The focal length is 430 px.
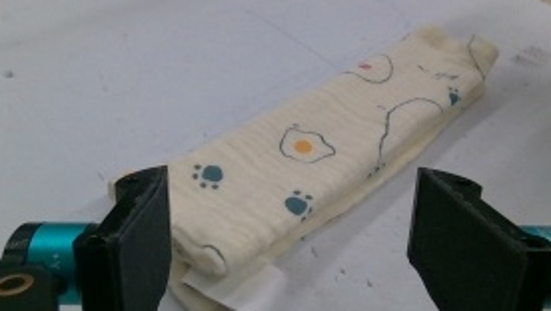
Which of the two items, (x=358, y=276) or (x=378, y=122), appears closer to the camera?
(x=358, y=276)

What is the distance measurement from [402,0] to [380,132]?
0.24 meters

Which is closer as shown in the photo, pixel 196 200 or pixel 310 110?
pixel 196 200

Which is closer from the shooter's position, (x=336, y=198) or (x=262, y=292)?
(x=262, y=292)

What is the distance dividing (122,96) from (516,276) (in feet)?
0.79

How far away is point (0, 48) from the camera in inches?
10.72

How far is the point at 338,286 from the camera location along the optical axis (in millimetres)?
206

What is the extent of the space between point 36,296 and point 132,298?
0.055 ft

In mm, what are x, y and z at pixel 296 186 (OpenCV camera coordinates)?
(10, 15, 209)

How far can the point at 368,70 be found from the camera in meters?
0.30

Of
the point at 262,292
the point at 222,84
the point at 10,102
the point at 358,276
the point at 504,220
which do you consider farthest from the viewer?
the point at 222,84

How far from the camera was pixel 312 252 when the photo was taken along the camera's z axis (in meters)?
0.22

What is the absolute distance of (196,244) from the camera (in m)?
0.17

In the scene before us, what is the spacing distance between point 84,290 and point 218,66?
0.25 meters

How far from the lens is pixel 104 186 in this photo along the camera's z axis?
0.22 m

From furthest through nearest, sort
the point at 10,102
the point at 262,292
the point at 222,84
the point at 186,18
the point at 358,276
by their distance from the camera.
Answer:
the point at 186,18 > the point at 222,84 > the point at 10,102 > the point at 358,276 > the point at 262,292

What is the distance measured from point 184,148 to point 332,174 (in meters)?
0.09

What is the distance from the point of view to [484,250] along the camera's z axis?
0.08 m

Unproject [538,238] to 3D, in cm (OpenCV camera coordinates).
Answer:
(4.4, 1.4, 7.5)

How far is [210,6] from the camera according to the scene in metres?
0.36

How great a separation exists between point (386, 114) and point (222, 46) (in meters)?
0.13

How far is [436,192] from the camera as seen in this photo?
98mm

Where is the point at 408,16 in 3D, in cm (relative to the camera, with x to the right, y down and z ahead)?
(12.3, -12.9, 41.7)
